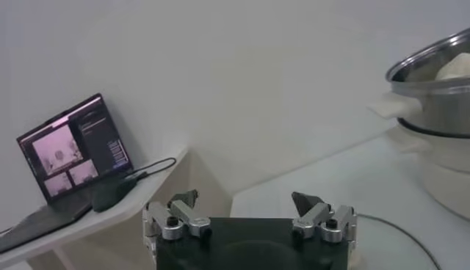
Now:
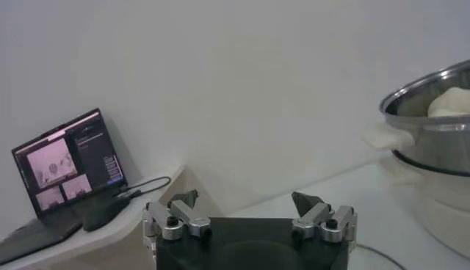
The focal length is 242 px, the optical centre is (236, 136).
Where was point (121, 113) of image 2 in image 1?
[123, 97]
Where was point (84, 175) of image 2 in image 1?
[90, 161]
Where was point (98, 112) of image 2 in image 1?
[100, 97]
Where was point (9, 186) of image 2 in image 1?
[18, 174]
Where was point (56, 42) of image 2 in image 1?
[52, 26]
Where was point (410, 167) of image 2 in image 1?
[416, 135]
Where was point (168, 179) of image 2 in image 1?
[173, 160]
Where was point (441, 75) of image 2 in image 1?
[451, 41]
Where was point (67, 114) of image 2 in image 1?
[69, 100]
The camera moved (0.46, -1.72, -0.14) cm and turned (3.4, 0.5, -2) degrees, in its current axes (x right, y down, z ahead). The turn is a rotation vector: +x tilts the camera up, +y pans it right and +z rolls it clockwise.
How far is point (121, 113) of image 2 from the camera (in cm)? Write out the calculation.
Match in image 1: (123, 97)
Lens distortion: small
Without the rotation = (123, 97) rotated by (-3.4, -0.5, 2) degrees = (123, 108)
Shift in y = 108 - 113 = -5 px, too small to triangulate
Depth by eye ≈ 74.1 cm
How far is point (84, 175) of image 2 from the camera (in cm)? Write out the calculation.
Match in image 1: (90, 161)
Lens distortion: small
Without the rotation = (90, 161) rotated by (-3.4, -0.5, 2) degrees = (85, 171)
Shift in y = 171 - 175 = -4 px, too small to triangulate
Depth by eye ≈ 75.3 cm
